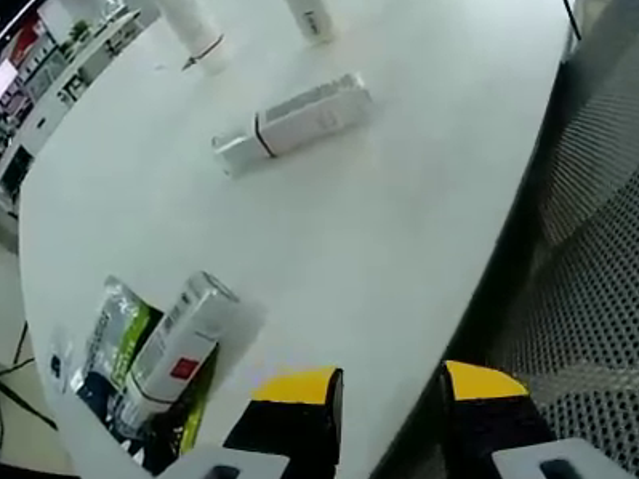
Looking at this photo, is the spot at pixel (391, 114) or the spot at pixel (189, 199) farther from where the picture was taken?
The spot at pixel (189, 199).
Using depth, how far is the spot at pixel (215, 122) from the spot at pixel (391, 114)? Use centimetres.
18.1 centimeters.
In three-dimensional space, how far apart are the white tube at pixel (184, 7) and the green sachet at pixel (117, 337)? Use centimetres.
34.1 centimeters.
